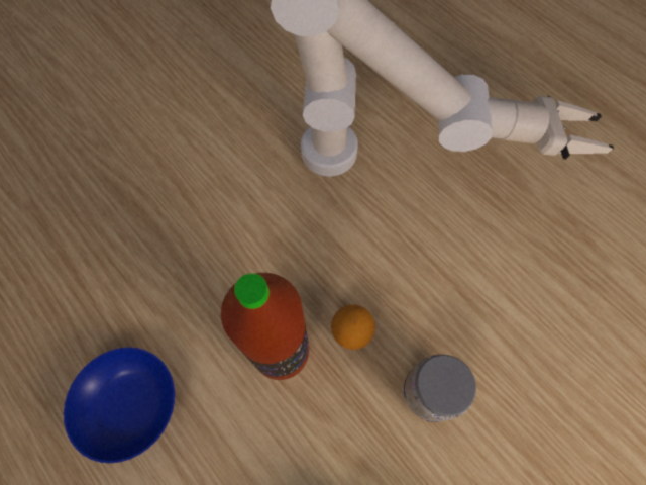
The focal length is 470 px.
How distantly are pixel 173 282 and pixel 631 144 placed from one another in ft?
2.821

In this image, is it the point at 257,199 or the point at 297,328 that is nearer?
the point at 297,328

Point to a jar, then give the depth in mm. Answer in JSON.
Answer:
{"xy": [440, 388], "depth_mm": 602}

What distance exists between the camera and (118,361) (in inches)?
27.24

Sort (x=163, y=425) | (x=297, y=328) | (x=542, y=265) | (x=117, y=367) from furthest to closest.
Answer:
(x=542, y=265), (x=117, y=367), (x=163, y=425), (x=297, y=328)

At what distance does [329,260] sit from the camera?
0.776 meters

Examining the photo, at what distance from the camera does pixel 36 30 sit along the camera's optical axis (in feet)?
3.233

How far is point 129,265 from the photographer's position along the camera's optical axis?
775mm

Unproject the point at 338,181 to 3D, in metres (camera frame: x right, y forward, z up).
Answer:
(0.028, 0.836, 0.110)

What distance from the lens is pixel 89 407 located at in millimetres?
674

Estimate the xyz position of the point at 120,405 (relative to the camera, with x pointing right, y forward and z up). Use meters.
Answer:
(-0.295, 0.684, -0.238)

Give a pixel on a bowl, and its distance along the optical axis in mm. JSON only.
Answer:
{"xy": [119, 405], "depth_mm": 684}

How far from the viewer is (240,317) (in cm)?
46.1

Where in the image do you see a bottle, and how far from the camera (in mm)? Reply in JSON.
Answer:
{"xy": [266, 323], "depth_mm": 463}

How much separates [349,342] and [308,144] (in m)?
0.357

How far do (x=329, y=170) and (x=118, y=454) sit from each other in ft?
1.762

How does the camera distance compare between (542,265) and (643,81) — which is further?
(643,81)

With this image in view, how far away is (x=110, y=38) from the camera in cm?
97.5

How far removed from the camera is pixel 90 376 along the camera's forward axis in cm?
67.9

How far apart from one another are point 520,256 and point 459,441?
314 mm
